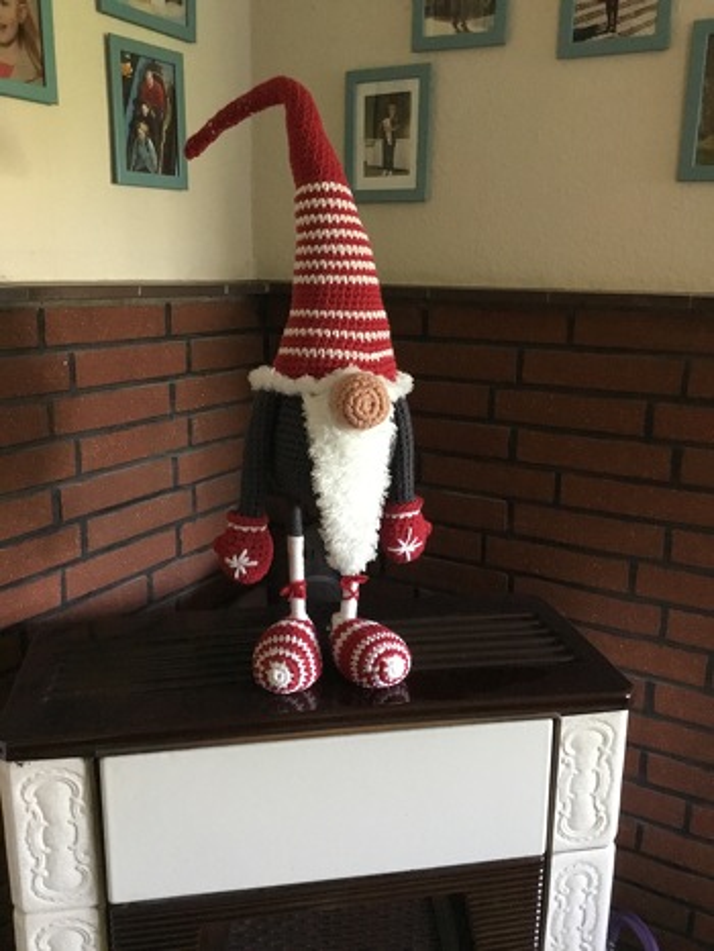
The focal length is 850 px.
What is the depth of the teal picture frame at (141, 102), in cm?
141.8
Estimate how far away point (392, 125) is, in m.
1.50
